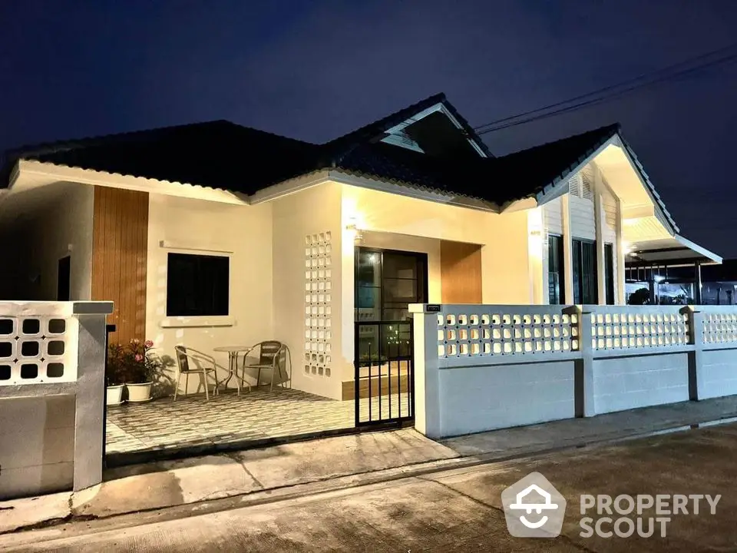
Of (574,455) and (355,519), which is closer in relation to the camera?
(355,519)

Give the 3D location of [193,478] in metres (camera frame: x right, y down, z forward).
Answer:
(-1.68, 1.94, 5.05)

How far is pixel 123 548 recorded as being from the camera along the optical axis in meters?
3.68

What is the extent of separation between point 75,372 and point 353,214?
5063 mm

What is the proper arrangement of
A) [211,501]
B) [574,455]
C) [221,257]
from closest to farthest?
[211,501] < [574,455] < [221,257]

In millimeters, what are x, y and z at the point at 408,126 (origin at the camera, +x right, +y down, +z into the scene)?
(866, -3224, 11273)

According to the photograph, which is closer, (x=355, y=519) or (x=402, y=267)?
(x=355, y=519)

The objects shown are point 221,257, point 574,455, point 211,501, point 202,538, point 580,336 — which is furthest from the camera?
point 221,257

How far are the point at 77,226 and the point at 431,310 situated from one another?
21.6 feet

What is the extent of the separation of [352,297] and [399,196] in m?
2.00

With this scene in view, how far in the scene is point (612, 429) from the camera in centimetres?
725

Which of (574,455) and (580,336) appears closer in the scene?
(574,455)

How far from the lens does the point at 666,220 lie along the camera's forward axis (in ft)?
41.9

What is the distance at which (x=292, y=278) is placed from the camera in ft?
32.0

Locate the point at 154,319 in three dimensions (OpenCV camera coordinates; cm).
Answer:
(-360, 72, 884)

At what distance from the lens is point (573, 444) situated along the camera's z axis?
654 centimetres

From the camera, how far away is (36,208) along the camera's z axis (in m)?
10.7

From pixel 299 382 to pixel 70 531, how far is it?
18.4ft

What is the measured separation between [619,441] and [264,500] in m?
4.73

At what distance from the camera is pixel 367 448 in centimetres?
605

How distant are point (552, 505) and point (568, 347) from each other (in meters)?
3.73

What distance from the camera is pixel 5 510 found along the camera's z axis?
14.0 feet

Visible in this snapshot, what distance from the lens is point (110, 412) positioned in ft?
24.9
